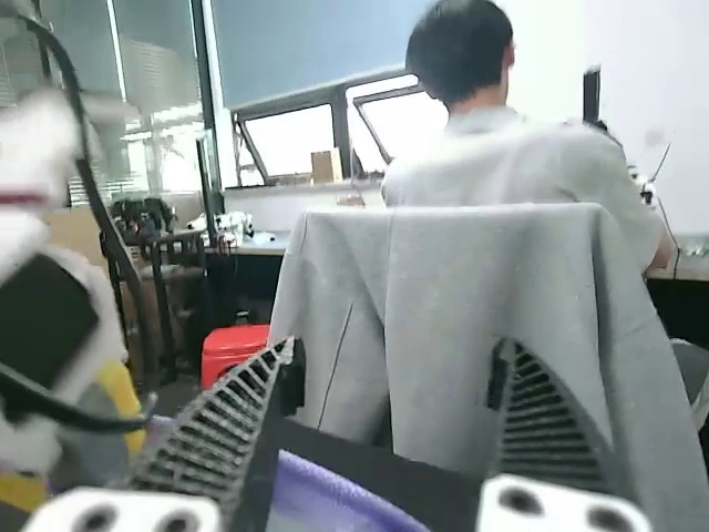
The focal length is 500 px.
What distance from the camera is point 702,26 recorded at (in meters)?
1.57

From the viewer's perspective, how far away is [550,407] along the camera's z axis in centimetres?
9.5

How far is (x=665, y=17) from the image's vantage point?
5.345 ft

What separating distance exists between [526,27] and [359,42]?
0.87m

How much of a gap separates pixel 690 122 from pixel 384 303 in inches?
60.45

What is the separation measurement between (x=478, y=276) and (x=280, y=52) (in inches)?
100.77

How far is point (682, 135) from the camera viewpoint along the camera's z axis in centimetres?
165.2

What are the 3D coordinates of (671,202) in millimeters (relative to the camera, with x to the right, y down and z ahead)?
(1096, -196, 1708)

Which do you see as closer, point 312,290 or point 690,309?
point 312,290

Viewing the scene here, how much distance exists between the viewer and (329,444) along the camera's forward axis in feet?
1.60

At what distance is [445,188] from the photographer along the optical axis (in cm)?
71.7

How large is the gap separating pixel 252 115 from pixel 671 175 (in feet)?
7.14

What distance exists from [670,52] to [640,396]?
1551mm

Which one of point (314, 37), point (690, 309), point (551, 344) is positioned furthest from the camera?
point (314, 37)

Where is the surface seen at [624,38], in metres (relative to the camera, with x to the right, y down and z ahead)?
(0.941, -0.756, 1.717)

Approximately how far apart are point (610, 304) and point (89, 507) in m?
0.55

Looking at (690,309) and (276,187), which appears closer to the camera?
(690,309)

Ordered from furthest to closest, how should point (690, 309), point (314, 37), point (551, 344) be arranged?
point (314, 37), point (690, 309), point (551, 344)

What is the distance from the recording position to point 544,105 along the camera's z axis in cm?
192.2

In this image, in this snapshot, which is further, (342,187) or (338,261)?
(342,187)

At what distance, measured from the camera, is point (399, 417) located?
636mm

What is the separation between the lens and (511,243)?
1.822 ft

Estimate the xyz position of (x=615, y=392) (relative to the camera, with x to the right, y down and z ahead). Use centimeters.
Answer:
(28.9, 14.4, 54.7)
